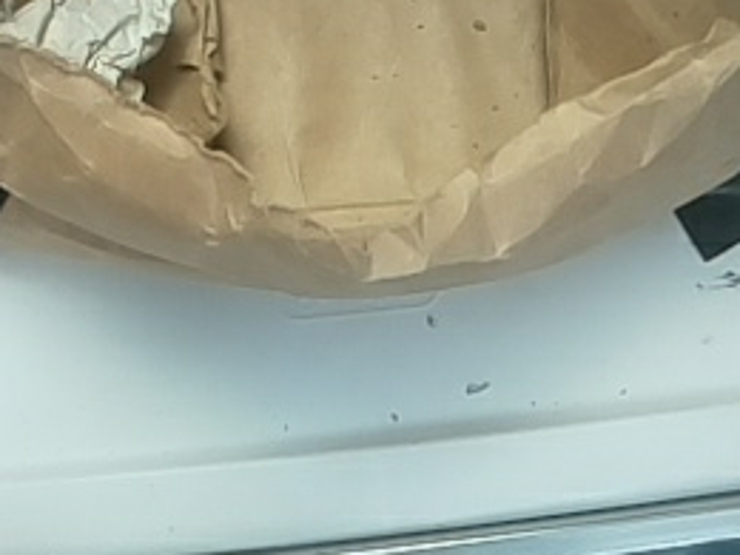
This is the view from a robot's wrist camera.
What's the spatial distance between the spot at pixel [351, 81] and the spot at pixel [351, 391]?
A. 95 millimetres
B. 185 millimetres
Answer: A.
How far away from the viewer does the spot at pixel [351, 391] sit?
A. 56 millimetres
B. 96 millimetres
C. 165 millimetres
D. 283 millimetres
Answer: D.
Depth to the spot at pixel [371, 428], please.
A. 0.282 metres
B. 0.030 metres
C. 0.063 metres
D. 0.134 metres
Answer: A.
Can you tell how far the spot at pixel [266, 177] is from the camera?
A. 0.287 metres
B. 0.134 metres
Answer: A.
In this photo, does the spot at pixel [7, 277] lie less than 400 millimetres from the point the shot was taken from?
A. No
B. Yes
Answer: B.
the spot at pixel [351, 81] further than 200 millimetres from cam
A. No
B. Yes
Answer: B.
